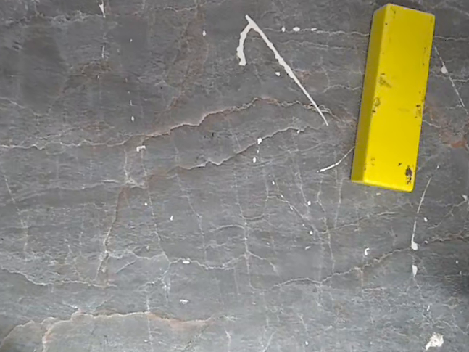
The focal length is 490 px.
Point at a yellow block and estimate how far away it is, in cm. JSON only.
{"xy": [404, 28], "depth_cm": 25.3}
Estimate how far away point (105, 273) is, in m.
0.24
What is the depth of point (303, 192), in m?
0.26
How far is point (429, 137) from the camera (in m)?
0.27
